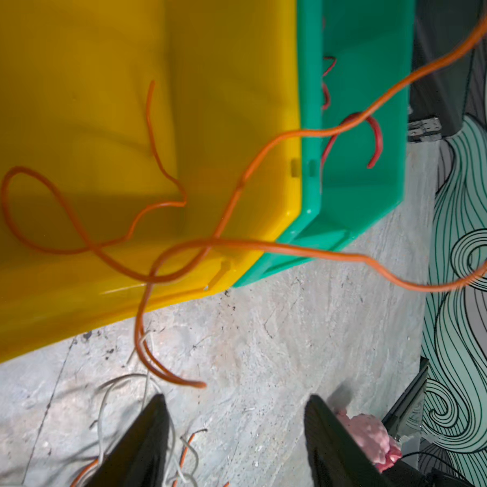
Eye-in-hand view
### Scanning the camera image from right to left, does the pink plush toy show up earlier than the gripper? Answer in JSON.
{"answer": "yes"}

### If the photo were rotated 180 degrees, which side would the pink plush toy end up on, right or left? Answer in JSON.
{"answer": "left"}

